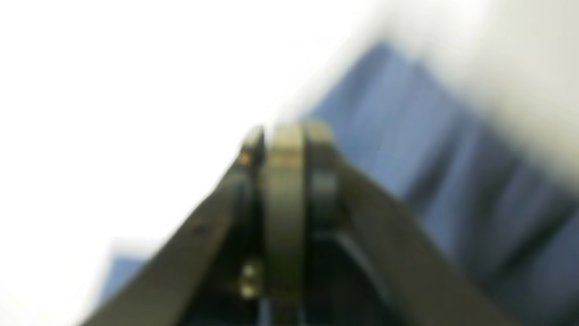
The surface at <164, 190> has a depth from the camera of 24.0 cm.
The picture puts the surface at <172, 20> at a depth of 25.5 cm.
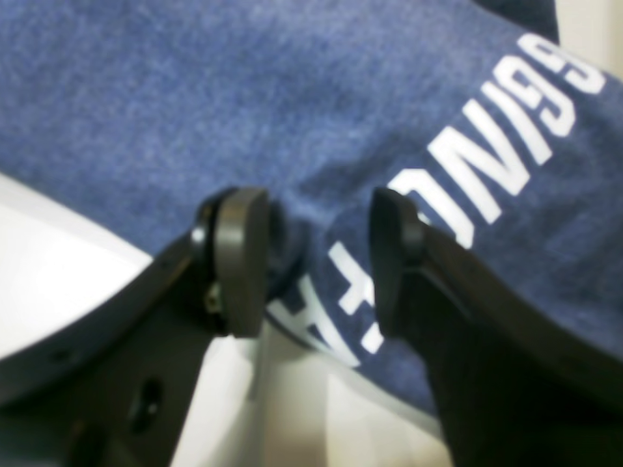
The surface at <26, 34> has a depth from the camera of 11.8 cm.
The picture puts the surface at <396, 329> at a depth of 9.4 cm.
